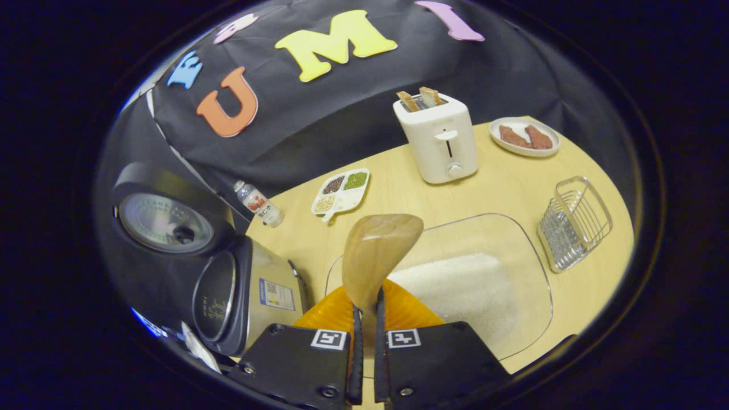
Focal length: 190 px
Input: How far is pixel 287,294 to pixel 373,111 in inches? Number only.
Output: 25.0
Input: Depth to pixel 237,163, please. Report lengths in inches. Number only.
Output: 25.9
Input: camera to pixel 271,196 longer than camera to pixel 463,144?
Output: yes
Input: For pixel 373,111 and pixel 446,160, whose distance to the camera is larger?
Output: pixel 373,111
